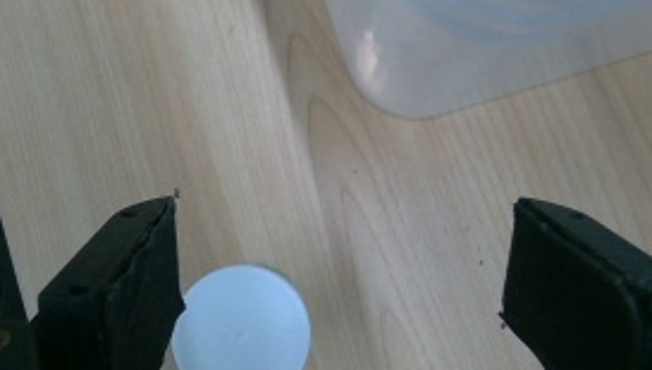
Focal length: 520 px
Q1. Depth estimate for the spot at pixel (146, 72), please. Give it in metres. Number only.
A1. 0.210

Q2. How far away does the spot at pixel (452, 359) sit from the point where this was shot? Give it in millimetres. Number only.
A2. 203

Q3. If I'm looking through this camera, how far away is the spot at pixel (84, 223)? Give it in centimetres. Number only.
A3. 20.0

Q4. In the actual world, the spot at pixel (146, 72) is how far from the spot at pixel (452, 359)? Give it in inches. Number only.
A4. 6.6

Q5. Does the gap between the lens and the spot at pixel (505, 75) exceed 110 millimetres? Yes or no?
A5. Yes

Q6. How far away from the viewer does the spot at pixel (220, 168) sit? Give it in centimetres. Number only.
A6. 20.7

